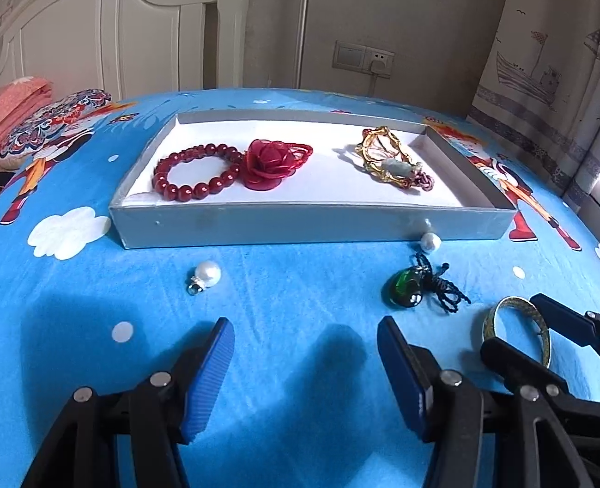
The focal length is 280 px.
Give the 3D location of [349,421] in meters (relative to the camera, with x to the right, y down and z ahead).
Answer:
(0.020, 0.073, 0.100)

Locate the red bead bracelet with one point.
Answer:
[196,173]

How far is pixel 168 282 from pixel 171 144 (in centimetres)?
15.5

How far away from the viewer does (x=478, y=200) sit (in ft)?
0.74

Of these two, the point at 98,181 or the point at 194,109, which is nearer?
the point at 98,181

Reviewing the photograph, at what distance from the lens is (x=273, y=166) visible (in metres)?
0.21

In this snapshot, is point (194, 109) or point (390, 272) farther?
point (194, 109)

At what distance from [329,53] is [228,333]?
83.4 centimetres

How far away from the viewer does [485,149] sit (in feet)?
1.28

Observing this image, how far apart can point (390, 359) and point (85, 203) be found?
0.811 feet

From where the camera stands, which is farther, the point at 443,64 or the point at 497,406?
the point at 443,64

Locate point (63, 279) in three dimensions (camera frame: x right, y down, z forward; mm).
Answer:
(-150, 21, 133)

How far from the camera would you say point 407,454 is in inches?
3.48

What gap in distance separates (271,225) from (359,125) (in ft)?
0.65

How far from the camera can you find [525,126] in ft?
1.43

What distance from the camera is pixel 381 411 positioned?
0.10 metres

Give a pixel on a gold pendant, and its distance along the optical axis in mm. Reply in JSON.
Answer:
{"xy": [393, 161], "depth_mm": 237}

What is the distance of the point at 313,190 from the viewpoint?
0.22m

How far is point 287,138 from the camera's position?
0.906 feet
